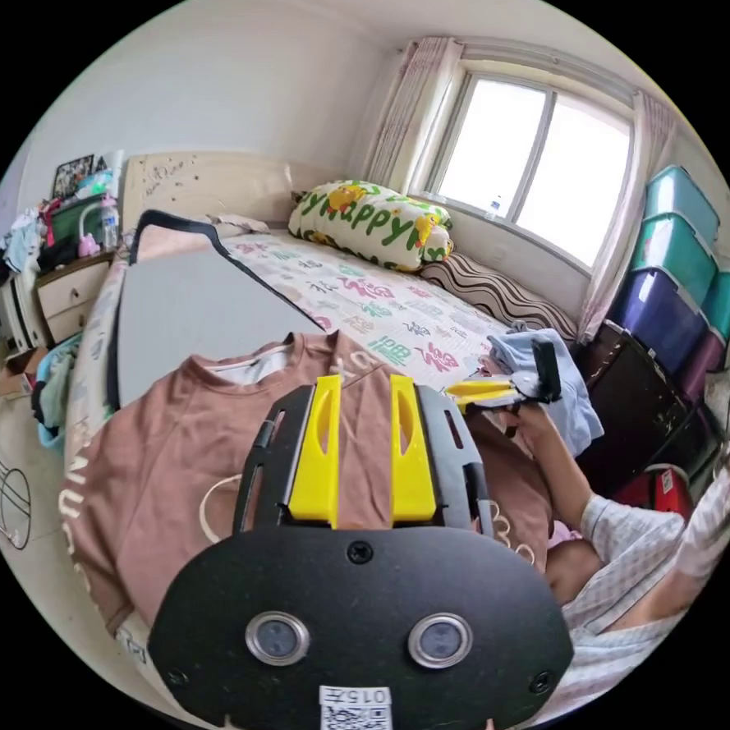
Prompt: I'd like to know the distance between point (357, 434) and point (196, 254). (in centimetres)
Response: Approx. 108.4 centimetres.

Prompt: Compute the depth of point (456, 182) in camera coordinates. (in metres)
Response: Approx. 1.435 metres.

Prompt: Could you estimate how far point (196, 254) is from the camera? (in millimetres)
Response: Approx. 809 millimetres.

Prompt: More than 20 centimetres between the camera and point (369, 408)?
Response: Yes.

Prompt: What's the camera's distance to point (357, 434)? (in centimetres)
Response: Approx. 31.7 centimetres.

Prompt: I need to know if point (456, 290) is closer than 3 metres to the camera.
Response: Yes.

